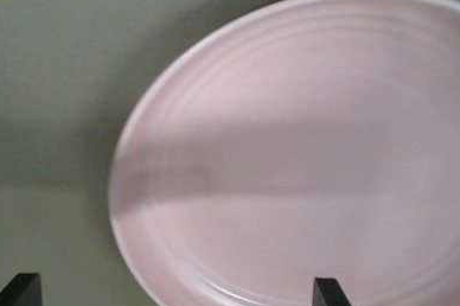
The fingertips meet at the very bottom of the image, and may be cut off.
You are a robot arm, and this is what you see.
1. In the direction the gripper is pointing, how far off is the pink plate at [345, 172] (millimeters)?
55
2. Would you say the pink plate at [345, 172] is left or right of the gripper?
right
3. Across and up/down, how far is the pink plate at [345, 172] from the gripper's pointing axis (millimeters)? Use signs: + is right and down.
(76, -37)
